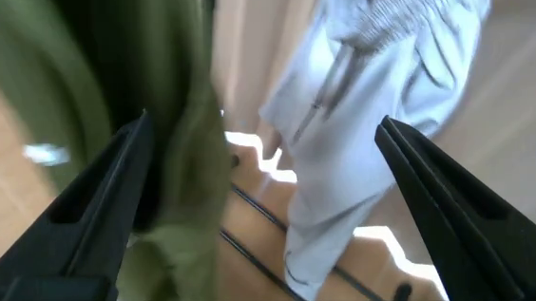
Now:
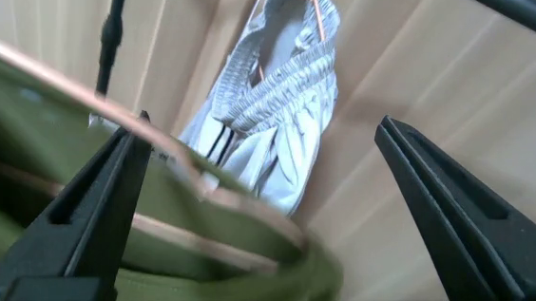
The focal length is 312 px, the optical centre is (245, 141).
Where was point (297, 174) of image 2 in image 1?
[454, 75]
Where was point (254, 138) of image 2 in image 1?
[391, 49]
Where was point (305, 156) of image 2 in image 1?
[464, 55]
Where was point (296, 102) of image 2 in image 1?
out of view
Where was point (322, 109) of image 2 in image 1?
out of view
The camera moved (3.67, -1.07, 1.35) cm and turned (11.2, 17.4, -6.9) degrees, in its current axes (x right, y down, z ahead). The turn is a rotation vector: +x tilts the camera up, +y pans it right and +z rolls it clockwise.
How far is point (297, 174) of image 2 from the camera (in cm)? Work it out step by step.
Match in image 1: (454, 75)
Lens distortion: small
Corrected for the turn = (454, 75) rotated by (-11.2, -17.4, 6.9) degrees = (337, 158)
Shift in x = 337 − 297 = 40 px
Pixels from centre = 337 − 245 = 92 px
Depth = (focal length × move right − pixels from centre × move ahead) / shift = (312 × 3.67 − 92 × 1.35) / 40 = (1145.04 − 124.2) / 40 = 1020.84 / 40 = 25.5 cm
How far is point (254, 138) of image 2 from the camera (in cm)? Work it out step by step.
Match in image 1: (391, 49)
Lens distortion: small
Corrected for the turn = (391, 49) rotated by (-11.2, -17.4, 6.9) degrees = (290, 128)
Shift in x = 290 − 254 = 36 px
Pixels from centre = 290 − 245 = 45 px
Depth = (focal length × move right − pixels from centre × move ahead) / shift = (312 × 3.67 − 45 × 1.35) / 36 = (1145.04 − 60.75) / 36 = 1084.29 / 36 = 30.1 cm
